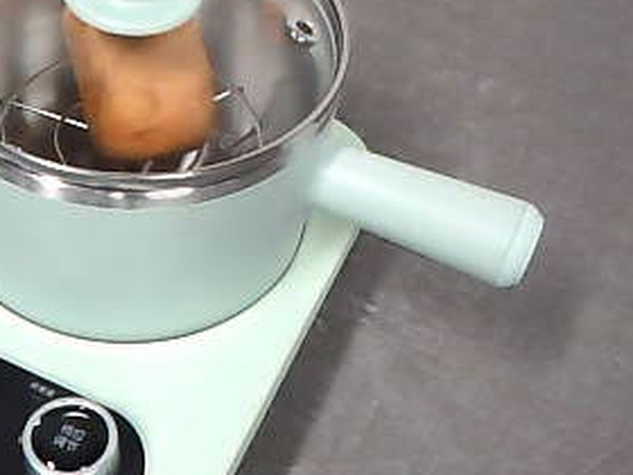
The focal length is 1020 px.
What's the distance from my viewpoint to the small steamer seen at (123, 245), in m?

Approximately 0.340 meters.

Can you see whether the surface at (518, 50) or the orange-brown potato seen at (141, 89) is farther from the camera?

That would be the surface at (518, 50).

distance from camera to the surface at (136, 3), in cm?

Close to 34.1 centimeters.

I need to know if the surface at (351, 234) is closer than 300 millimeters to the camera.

no

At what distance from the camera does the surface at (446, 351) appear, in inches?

The depth is 18.7 inches.

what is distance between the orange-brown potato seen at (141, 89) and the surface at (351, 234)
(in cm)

Roughly 12.0 centimeters.

